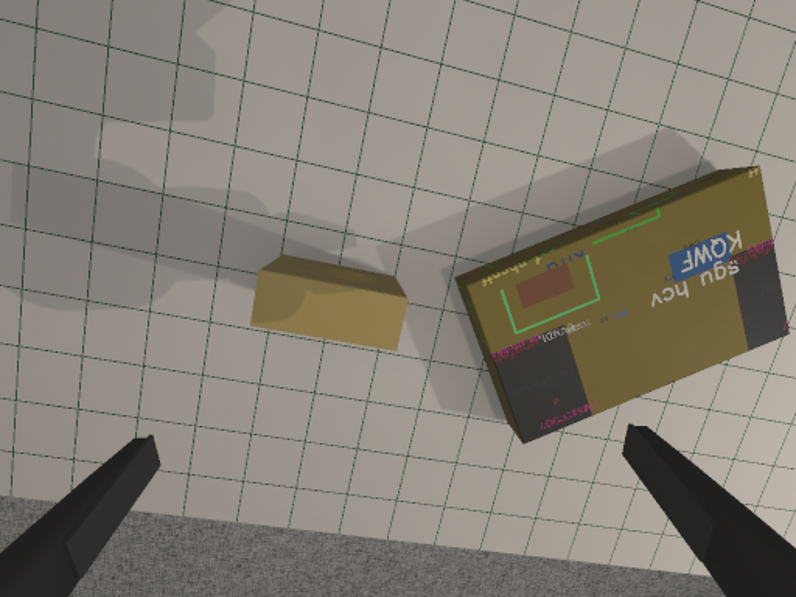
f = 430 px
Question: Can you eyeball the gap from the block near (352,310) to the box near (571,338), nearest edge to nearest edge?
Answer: 3.7 centimeters

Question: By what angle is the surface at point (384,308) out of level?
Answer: 0°

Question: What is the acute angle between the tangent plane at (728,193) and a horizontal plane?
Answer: 0°

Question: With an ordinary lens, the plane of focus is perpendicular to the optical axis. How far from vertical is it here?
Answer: 77°

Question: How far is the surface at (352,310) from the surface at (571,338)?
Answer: 13.7 centimeters

